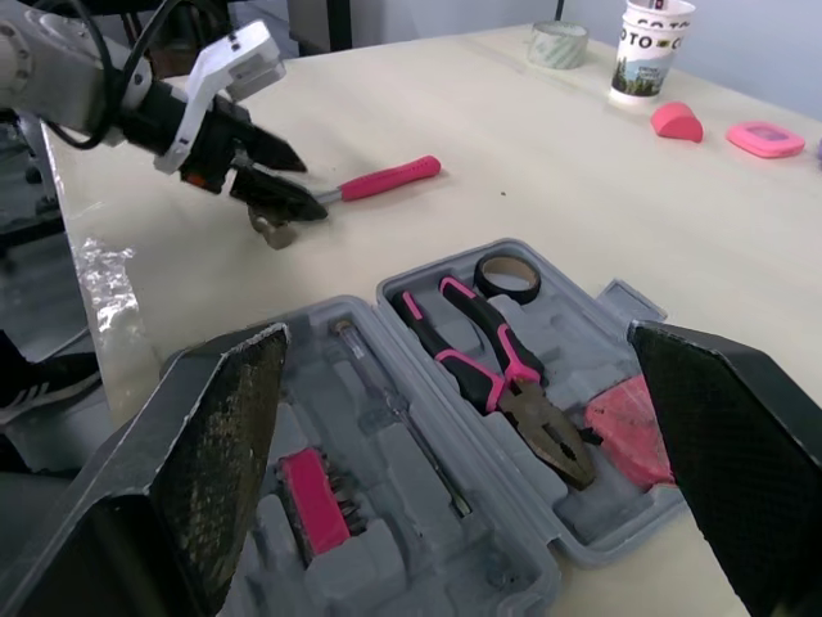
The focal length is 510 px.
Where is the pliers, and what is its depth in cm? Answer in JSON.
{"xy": [515, 392], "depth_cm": 27.1}
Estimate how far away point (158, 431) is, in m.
0.061
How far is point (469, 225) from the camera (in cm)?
42.1
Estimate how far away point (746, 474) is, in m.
0.067
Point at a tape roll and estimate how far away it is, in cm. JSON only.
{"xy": [558, 41], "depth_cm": 68.7}
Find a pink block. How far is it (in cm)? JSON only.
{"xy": [674, 121], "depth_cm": 53.7}
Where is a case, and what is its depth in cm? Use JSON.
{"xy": [424, 559], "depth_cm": 21.1}
